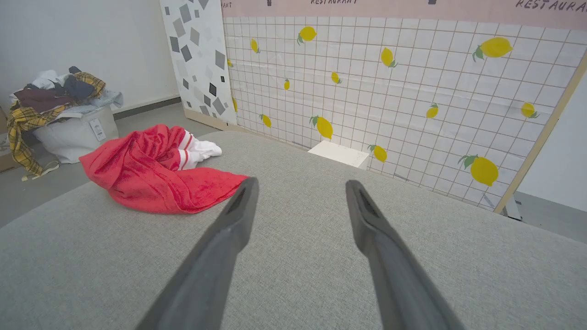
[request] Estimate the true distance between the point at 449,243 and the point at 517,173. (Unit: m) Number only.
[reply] 0.649
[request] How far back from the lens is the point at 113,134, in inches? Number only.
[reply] 51.7
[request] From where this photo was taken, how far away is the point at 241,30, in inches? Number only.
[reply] 41.0
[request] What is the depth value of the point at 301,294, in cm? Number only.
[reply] 21.8
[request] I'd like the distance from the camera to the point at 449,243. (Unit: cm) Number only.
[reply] 27.5
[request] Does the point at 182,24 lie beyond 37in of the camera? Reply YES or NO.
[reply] YES
